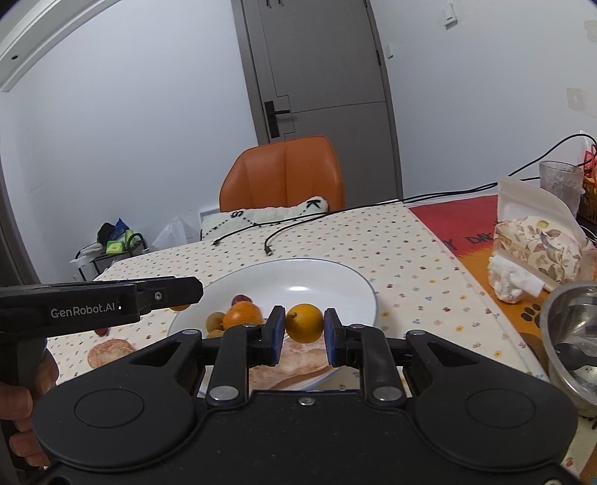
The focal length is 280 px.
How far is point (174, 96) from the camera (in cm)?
150.3
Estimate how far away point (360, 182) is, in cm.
181.8
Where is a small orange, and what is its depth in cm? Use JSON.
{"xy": [243, 312], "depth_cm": 26.1}
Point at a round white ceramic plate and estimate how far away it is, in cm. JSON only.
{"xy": [322, 283], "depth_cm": 32.0}
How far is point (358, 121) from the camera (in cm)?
164.9
